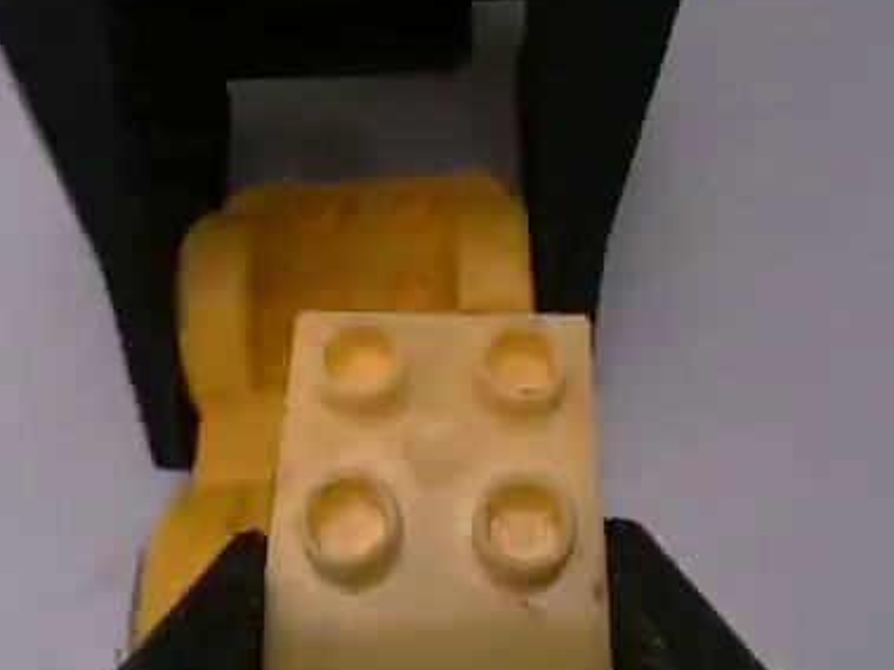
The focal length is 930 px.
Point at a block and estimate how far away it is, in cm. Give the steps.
Location: (439, 588)
Endpoints: (270, 556), (602, 556)
Span in the image = 602 - 270 = 332 px
Real span: about 3.0 cm
Depth = focal length * real span / span in the image = 930 * 3.0 / 332 = 8.4 cm
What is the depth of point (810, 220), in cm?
17.6
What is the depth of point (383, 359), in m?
0.09
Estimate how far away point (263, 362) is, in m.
0.14
